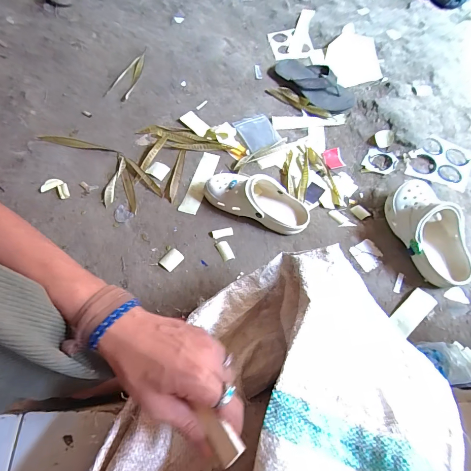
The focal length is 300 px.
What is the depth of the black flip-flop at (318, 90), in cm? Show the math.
Edge pixels: (280, 60), (349, 109)
True size ~ 24.7 cm
Apparent size = sqrt((349 - 280)**2 + (109 - 60)**2) = 85 px
Distance = focal length * true size / apparent size = 300 * 24.7 / 85 = 87.2 cm
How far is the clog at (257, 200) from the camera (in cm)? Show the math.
Edge pixels: (206, 180), (309, 222)
True size ~ 24.7 cm
Apparent size = sqrt((309 - 206)**2 + (222 - 180)**2) = 111 px
Distance = focal length * true size / apparent size = 300 * 24.7 / 111 = 66.8 cm
